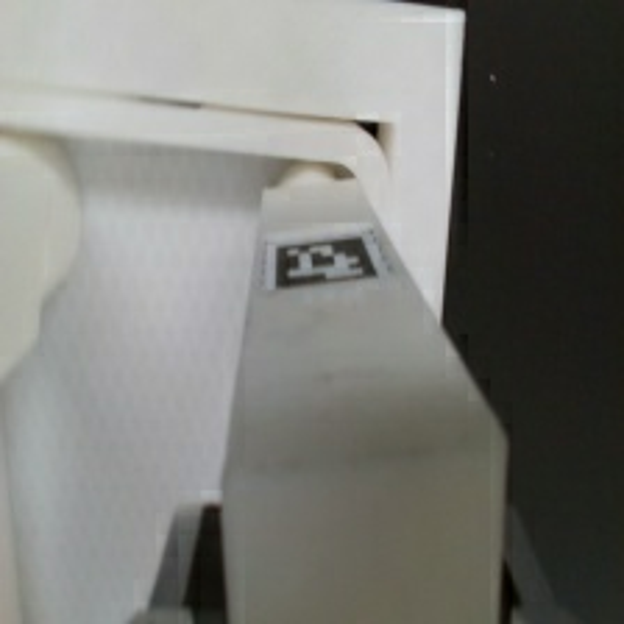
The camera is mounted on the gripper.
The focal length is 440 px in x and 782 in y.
Operator: Compare the depth of point column 402, row 140 and point column 497, row 252. Which is farther?
Robot: Point column 497, row 252 is the farther one.
Operator: Is point column 591, row 338 at less than 46 cm from the camera? Write 1 for yes and 0 for no.
Robot: 1
Operator: Find the distance between point column 352, row 162 and point column 497, row 252. (Unit: cm)
Robot: ~7.3 cm
Operator: Given point column 235, row 201 and point column 352, row 162, return the one farther from the camera.
Robot: Point column 235, row 201 is more distant.
Operator: Is distance camera to point column 371, row 45 smaller than 9 cm? Write 1 for yes and 0 for no.
Robot: 0
Operator: Let me check the distance from point column 591, row 338 to point column 586, row 199. (Unit: cm)
Robot: roughly 3.5 cm
